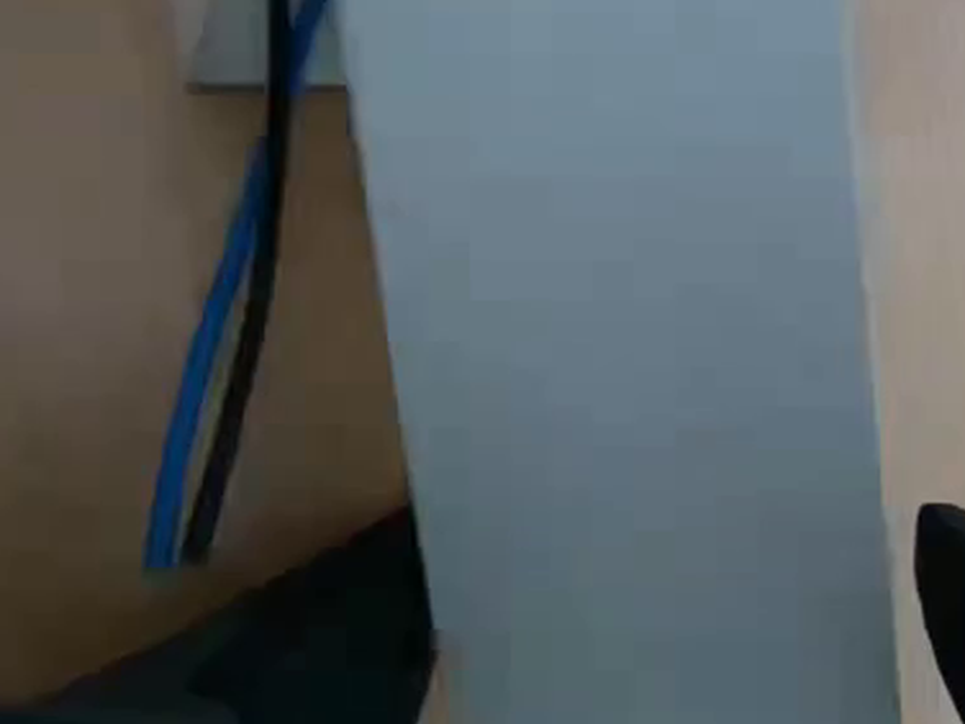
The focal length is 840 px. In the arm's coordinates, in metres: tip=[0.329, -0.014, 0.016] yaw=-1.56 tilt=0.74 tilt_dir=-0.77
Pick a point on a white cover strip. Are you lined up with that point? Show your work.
White cover strip: pixel (619, 368)
Spot straight below the gripper: (682, 537)
Gap right in the picture ~ -0.024 m
Gap up in the picture ~ 0.018 m
Picture right, in the arm's axes = (cos(yaw), sin(yaw)) = (cos(-1.56), sin(-1.56)) = (0.011, -1.000)
Picture up, in the arm's axes = (-sin(yaw), cos(yaw)) = (1.000, 0.011)
Move = gap right * picture right + gap up * picture up = -0.024 * (0.011, -1.000) + 0.018 * (1.000, 0.011) = (0.018, 0.024) m
New position = tip + move = (0.329, -0.014) + (0.018, 0.024) = (0.347, 0.010) m
Distance to move = sqrt(0.018**2 + 0.024**2) = 0.030 m
Lined up (within 0.02 m)? 0.030 >= 0.02, so no
